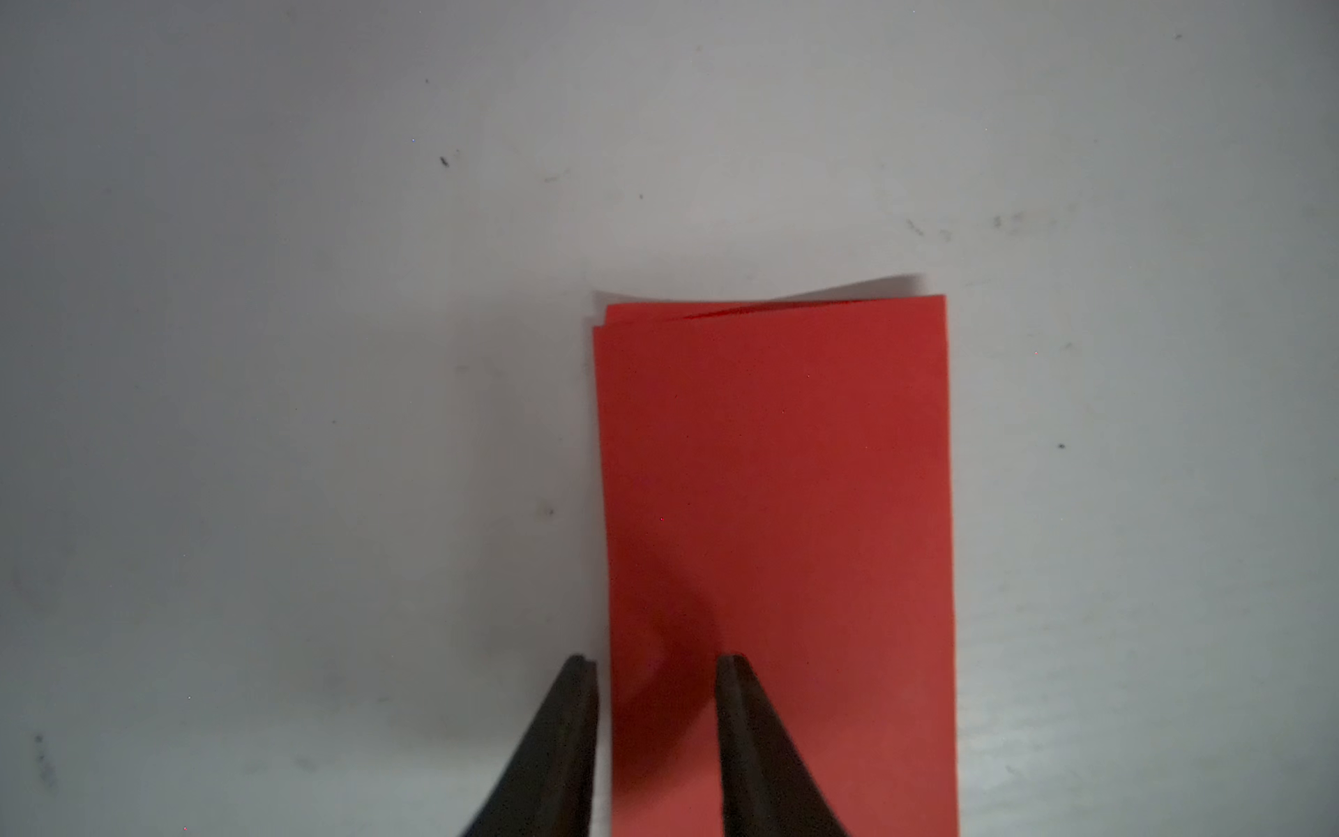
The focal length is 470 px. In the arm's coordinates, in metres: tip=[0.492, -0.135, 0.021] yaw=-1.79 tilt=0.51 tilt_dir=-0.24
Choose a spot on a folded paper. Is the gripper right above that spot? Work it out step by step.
Folded paper: at (777, 543)
Spot straight below the gripper: (661, 668)
Offset right in the image ≈ 0.024 m
Offset up in the image ≈ 0.025 m
Image right, in the arm's axes = (cos(yaw), sin(yaw)) = (cos(-1.79), sin(-1.79)) = (-0.217, -0.976)
Image up, in the arm's axes = (-sin(yaw), cos(yaw)) = (0.976, -0.217)
Move = offset right · image right + offset up · image up = 0.024 · (-0.217, -0.976) + 0.025 · (0.976, -0.217) = (0.019, -0.029) m
Target = tip + move = (0.492, -0.135) + (0.019, -0.029) = (0.511, -0.164) m
Distance to move = √(0.019² + (-0.029)²) = 0.035 m
Lined up (within 0.02 m)? 0.035 ≥ 0.02, so no
